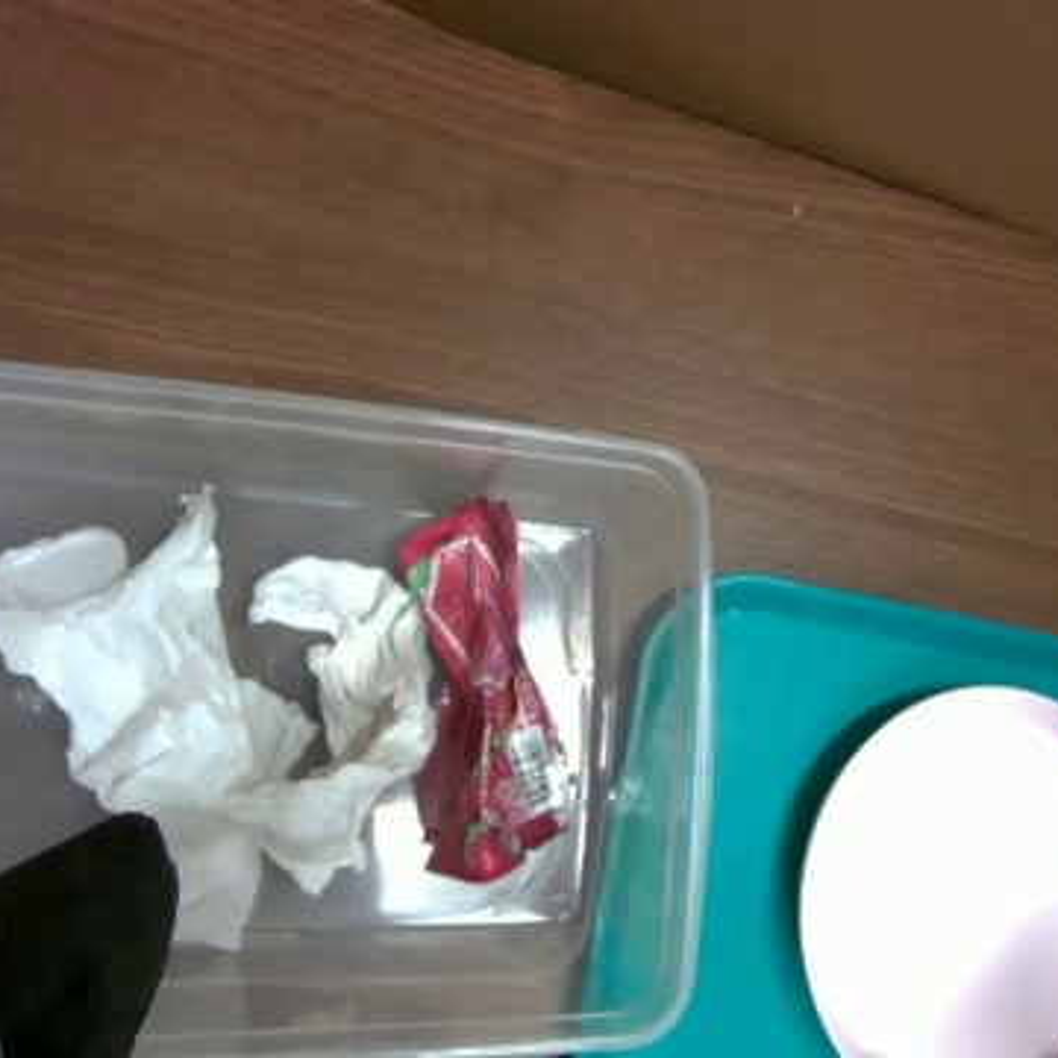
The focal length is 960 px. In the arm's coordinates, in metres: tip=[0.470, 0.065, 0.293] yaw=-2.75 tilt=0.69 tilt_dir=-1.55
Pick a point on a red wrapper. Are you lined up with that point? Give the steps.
Red wrapper: pixel (489, 783)
Spot straight below the gripper: (425, 747)
Error right in the picture: about 0.024 m
Error up in the picture: about -0.013 m
Picture right, in the arm's axes = (cos(yaw), sin(yaw)) = (cos(-2.75), sin(-2.75)) = (-0.924, -0.382)
Picture up, in the arm's axes = (-sin(yaw), cos(yaw)) = (0.382, -0.924)
Move = error right * picture right + error up * picture up = 0.024 * (-0.924, -0.382) + (-0.013) * (0.382, -0.924) = (-0.027, 0.003) m
New position = tip + move = (0.470, 0.065) + (-0.027, 0.003) = (0.443, 0.068) m
Distance to move = sqrt((-0.027)^2 + 0.003^2) = 0.027 m
Lined up (within 0.02 m)? 0.027 >= 0.02, so no
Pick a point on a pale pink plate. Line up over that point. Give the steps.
Pale pink plate: pixel (985, 792)
Spot straight below the gripper: (425, 747)
Error right in the picture: about 0.252 m
Error up in the picture: about -0.024 m
Picture right, in the arm's axes = (cos(yaw), sin(yaw)) = (cos(-2.75), sin(-2.75)) = (-0.924, -0.382)
Picture up, in the arm's axes = (-sin(yaw), cos(yaw)) = (0.382, -0.924)
Move = error right * picture right + error up * picture up = 0.252 * (-0.924, -0.382) + (-0.024) * (0.382, -0.924) = (-0.242, -0.074) m
New position = tip + move = (0.470, 0.065) + (-0.242, -0.074) = (0.228, -0.009) m
Distance to move = sqrt((-0.242)^2 + (-0.074)^2) = 0.253 m
Already lined up (within 0.02 m)? 0.253 >= 0.02, so no
